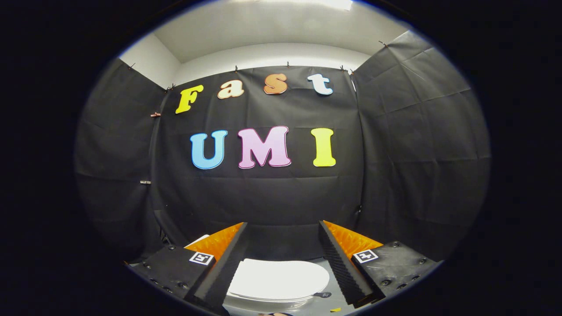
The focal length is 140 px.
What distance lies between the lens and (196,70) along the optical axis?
3.854 ft

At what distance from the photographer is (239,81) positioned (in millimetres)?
1070

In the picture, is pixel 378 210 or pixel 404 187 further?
pixel 378 210

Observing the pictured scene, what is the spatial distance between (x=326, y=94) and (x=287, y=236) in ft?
4.244

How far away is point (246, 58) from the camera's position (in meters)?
1.159

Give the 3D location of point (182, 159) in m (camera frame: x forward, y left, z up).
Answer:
(0.969, 0.840, 0.037)

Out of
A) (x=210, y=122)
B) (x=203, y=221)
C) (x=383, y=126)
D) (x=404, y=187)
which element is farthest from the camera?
(x=210, y=122)

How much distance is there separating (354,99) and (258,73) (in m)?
0.914

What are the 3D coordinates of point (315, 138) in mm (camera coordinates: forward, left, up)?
(984, -216, 202)

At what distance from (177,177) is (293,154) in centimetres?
97.4

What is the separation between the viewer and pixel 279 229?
2.883 feet

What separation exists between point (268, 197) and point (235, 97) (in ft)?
3.153

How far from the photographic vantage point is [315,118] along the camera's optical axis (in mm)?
1013

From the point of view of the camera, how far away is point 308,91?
3.432 ft

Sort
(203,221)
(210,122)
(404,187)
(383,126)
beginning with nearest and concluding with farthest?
(404,187)
(383,126)
(203,221)
(210,122)

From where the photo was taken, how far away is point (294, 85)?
1058mm

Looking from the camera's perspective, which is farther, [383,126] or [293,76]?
[293,76]

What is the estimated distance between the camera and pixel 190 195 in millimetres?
926

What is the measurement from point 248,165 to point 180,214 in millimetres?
795

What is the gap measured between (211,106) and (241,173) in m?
0.732

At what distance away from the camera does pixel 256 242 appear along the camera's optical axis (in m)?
0.863

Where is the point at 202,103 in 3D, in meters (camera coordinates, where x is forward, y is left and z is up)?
(1.052, 0.761, 0.632)
